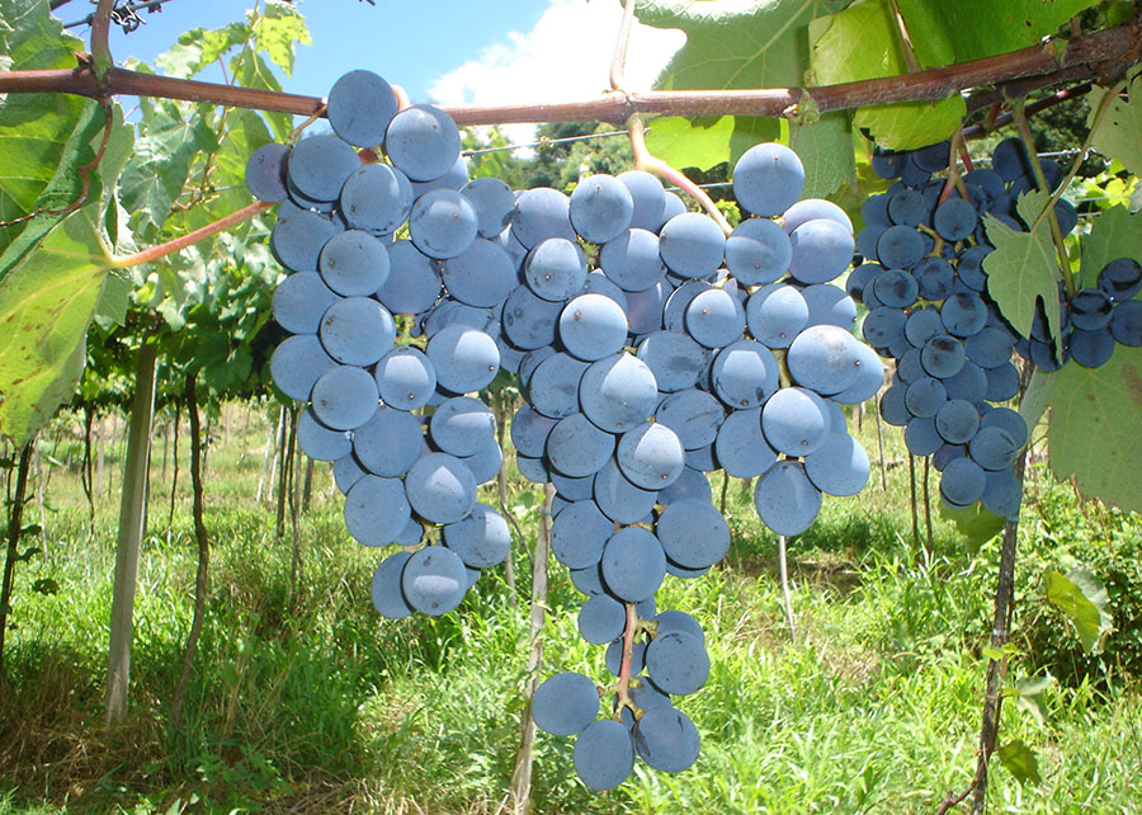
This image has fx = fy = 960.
Measured across, the wooden post seen at x=128, y=533 comes to 7 centimetres.
